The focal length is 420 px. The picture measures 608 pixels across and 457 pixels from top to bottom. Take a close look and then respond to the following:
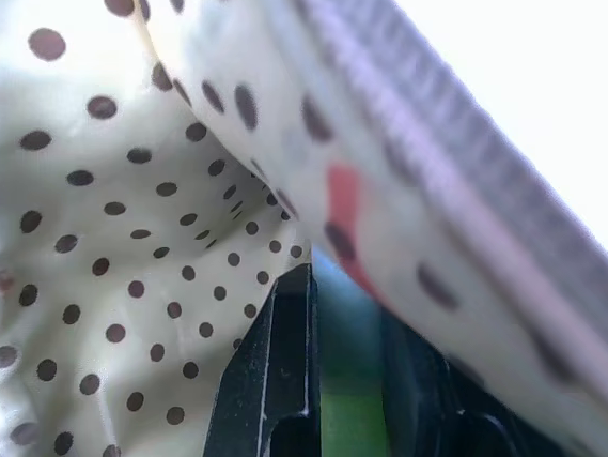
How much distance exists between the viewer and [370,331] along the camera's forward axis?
0.08 metres

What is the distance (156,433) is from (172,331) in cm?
2.2

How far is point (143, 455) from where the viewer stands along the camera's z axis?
0.295 ft

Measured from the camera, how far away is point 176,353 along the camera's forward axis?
0.10 metres

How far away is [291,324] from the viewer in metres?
0.07

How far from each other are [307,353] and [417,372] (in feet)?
0.06

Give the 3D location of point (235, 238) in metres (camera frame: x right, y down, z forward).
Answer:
(-0.018, 0.002, 0.109)

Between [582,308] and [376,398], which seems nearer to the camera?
[582,308]

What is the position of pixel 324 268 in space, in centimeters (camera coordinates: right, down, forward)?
(0.4, 0.8, 8.6)

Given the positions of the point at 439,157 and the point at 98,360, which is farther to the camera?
the point at 98,360

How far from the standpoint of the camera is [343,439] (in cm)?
8.3

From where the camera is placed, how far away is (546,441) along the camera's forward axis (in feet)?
0.18

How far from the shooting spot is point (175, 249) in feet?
0.33

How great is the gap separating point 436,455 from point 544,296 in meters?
0.03

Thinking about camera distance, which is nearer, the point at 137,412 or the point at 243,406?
the point at 243,406

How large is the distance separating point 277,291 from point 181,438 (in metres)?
0.04

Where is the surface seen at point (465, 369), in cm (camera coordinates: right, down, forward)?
(2.4, 2.1, 6.2)

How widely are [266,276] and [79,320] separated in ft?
0.14

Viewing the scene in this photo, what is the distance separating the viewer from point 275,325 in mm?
70

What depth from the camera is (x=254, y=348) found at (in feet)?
0.22
